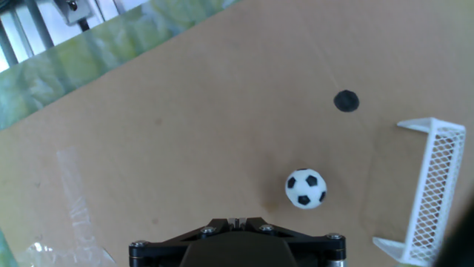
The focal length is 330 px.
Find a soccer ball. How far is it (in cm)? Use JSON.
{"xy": [305, 188], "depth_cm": 28.4}
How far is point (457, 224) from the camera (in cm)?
31.7
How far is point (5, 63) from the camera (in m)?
0.33
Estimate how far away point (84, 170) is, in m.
0.32
